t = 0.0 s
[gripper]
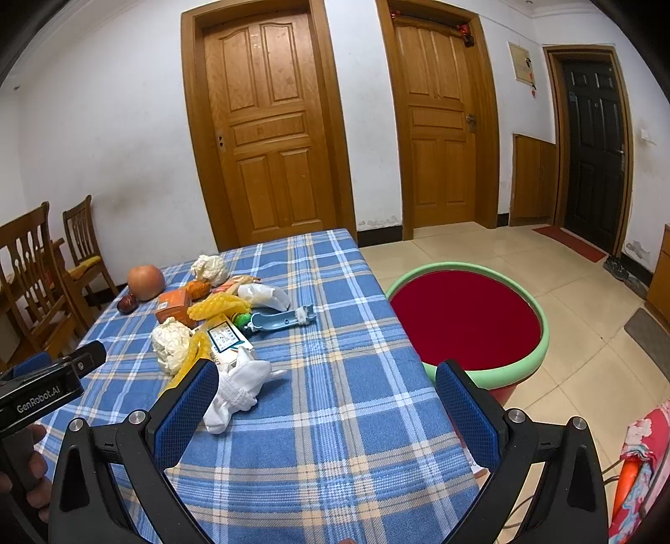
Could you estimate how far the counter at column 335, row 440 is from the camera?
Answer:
0.6 ft.
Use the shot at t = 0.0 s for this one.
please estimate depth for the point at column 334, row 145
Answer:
4.8 ft.
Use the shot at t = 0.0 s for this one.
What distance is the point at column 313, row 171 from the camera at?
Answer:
5.7 ft.
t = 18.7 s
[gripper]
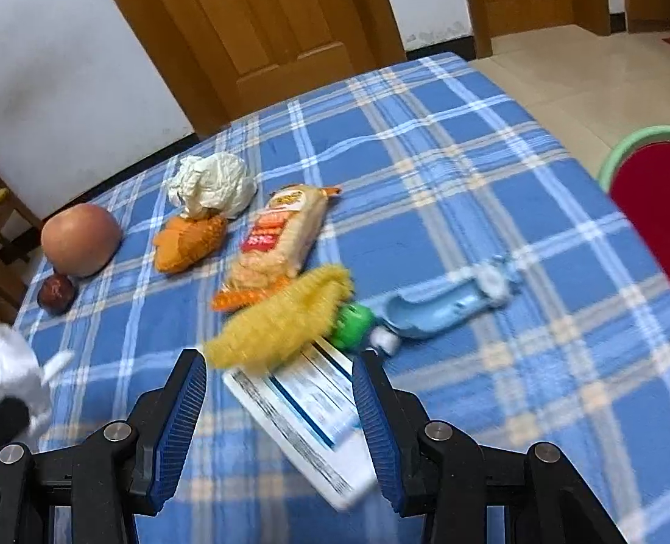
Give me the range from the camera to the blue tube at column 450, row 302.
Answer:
0.6 ft.
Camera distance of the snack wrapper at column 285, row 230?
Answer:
0.7 ft.
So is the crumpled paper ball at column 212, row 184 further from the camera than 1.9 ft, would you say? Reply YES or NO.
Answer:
NO.
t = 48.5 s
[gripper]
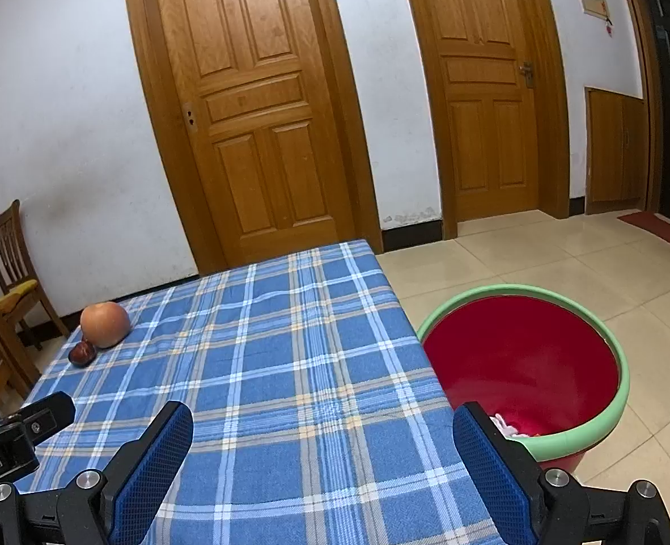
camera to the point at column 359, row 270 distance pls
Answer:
1.6 ft.
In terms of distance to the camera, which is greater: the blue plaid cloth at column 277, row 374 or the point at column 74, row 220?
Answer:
The point at column 74, row 220.
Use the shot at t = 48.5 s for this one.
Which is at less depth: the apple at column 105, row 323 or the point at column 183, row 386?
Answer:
The point at column 183, row 386.
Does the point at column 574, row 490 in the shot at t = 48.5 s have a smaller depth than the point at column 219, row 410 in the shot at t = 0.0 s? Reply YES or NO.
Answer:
YES.
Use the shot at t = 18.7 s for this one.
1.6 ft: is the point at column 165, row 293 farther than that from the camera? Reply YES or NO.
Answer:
NO.
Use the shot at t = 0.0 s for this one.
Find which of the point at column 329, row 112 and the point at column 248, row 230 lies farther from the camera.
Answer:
The point at column 248, row 230.
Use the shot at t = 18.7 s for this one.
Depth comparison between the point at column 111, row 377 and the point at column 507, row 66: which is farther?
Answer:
The point at column 507, row 66.
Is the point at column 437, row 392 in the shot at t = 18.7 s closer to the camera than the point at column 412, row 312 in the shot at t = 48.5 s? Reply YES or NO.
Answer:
YES.
